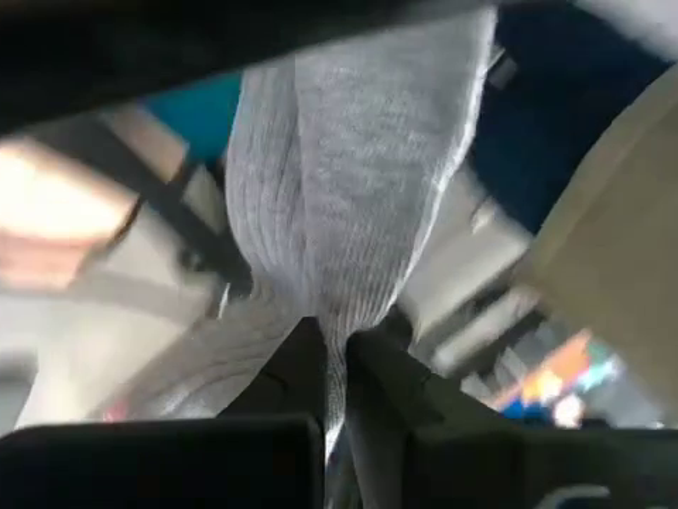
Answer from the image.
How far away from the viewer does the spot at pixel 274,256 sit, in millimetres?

123mm

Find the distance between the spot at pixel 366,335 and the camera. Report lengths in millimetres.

93mm

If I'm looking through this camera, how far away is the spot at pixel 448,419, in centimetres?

6.1cm

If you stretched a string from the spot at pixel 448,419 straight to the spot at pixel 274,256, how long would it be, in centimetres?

7.3cm

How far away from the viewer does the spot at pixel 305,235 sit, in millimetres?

120mm

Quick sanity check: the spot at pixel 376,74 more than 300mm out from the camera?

No

